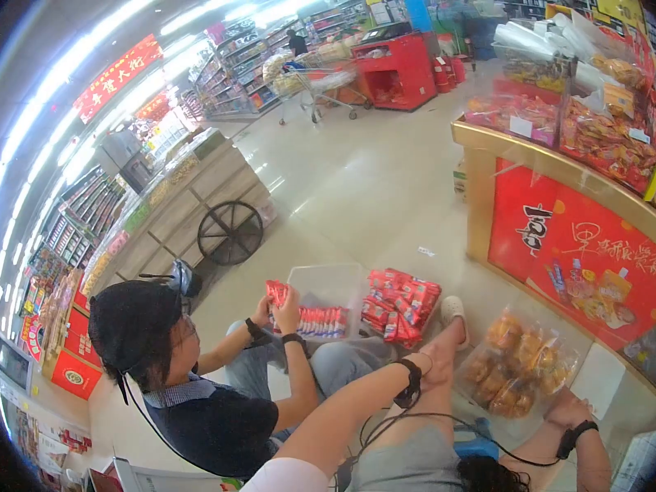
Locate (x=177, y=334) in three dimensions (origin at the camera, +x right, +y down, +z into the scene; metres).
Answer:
(-0.260, 0.149, 0.355)

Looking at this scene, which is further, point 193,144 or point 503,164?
point 193,144

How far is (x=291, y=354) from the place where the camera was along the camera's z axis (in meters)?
0.62

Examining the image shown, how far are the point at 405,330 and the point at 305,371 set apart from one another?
457 millimetres

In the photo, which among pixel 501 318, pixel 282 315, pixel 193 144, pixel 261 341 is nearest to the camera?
pixel 501 318

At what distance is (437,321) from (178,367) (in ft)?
3.23

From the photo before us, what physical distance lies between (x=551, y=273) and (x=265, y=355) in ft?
3.72

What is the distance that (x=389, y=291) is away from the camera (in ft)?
3.33

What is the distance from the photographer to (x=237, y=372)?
28.37 inches

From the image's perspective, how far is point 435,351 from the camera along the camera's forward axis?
0.55 meters

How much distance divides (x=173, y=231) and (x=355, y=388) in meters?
1.50

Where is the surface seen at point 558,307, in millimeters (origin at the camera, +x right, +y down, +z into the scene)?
(974, 265, 705)

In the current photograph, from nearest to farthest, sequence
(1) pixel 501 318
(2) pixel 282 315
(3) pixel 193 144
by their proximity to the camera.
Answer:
1. (1) pixel 501 318
2. (2) pixel 282 315
3. (3) pixel 193 144

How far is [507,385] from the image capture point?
1.618ft

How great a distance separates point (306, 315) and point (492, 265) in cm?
86.1

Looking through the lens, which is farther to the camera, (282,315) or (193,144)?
(193,144)

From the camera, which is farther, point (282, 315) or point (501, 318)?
point (282, 315)

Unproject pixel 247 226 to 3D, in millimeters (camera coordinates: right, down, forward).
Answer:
(-565, -137, 1713)

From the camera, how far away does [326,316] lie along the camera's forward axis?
939 mm

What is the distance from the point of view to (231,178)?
4.918 feet

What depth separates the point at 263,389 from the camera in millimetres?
767

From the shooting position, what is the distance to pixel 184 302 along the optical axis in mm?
1539

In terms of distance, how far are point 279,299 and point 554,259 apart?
0.96 metres
